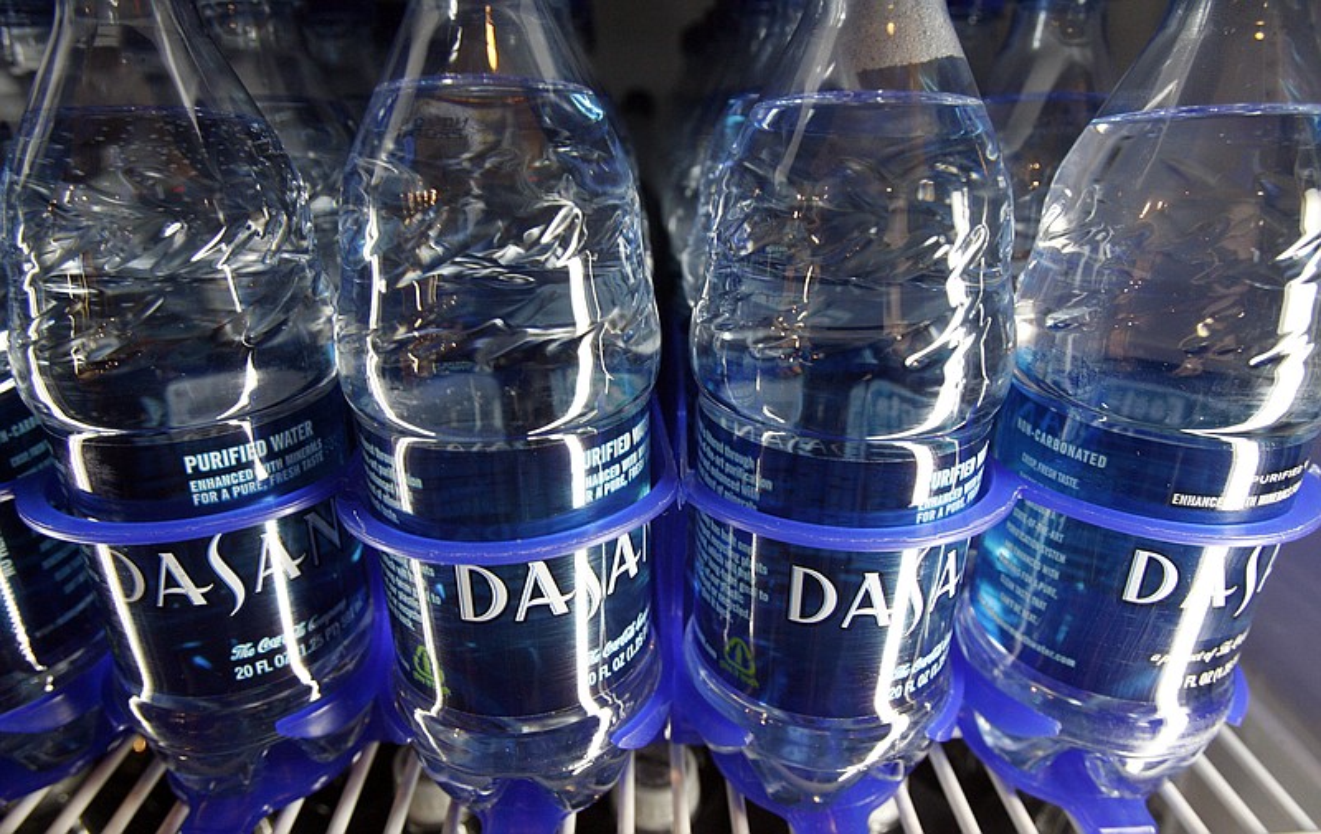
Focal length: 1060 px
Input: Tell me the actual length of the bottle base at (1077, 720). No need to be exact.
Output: 6 cm.
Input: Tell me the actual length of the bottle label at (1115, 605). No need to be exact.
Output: 7 cm.
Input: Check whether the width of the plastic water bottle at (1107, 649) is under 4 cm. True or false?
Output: False.
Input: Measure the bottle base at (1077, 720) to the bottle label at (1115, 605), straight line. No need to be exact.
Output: 4 cm.
